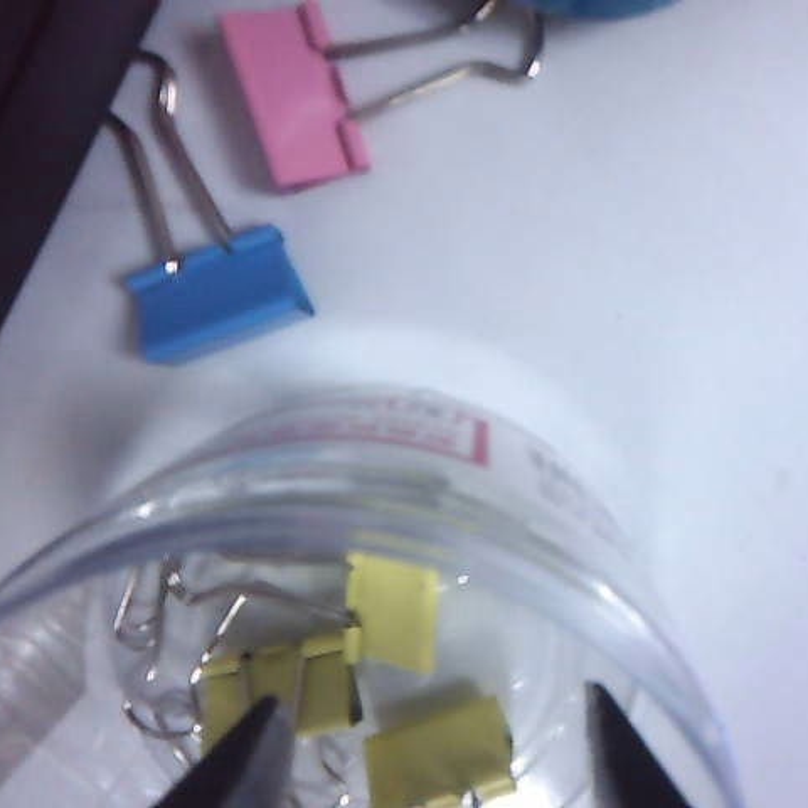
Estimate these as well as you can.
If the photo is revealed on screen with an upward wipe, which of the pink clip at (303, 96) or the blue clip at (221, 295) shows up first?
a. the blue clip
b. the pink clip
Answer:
a.
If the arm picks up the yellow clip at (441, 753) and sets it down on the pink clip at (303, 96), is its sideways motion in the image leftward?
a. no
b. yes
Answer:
b.
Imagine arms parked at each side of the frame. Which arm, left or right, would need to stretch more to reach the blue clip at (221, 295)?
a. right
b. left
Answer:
a.
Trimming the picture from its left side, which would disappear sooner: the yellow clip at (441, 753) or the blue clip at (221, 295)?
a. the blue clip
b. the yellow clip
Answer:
a.
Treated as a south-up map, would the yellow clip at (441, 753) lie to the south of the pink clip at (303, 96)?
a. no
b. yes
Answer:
a.
